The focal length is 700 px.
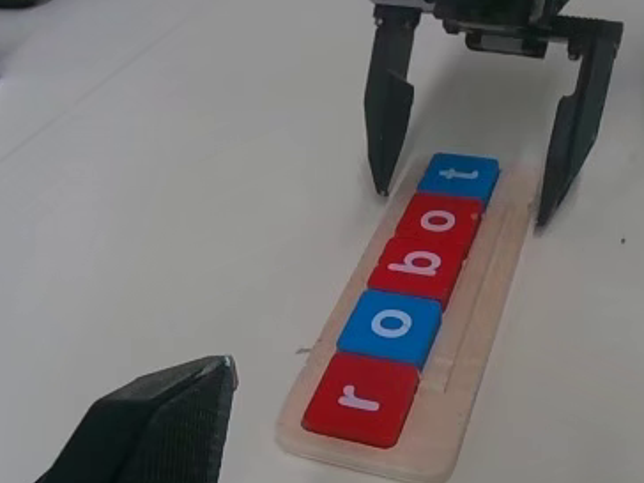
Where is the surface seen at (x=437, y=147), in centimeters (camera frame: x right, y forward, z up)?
(5.7, 34.3, 4.5)

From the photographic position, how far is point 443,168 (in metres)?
0.317

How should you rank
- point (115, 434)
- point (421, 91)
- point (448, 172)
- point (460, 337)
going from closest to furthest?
point (115, 434), point (460, 337), point (448, 172), point (421, 91)

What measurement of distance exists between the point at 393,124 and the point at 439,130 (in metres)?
0.046

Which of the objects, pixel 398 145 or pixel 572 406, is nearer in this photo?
pixel 572 406

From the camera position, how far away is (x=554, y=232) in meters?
0.281

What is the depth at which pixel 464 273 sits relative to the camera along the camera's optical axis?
0.879ft

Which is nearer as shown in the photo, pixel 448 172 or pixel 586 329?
pixel 586 329

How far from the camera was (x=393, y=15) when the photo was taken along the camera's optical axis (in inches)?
12.02

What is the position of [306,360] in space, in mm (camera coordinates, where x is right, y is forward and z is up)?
(-5, 252, -43)

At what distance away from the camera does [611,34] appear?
10.69 inches

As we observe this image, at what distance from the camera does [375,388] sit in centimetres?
22.8

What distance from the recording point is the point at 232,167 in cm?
35.7

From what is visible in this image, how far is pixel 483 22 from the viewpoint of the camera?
277 millimetres

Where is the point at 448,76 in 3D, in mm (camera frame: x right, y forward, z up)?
(70, 393, 91)

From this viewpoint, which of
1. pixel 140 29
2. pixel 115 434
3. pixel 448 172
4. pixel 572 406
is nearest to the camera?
pixel 115 434

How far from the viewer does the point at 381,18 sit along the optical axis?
12.19 inches

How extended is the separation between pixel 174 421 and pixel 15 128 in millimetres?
385

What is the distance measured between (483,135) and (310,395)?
171mm

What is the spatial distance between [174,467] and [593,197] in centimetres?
25.8

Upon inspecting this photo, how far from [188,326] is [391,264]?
0.082 metres

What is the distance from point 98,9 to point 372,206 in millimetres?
331

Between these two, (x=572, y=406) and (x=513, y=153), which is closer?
(x=572, y=406)
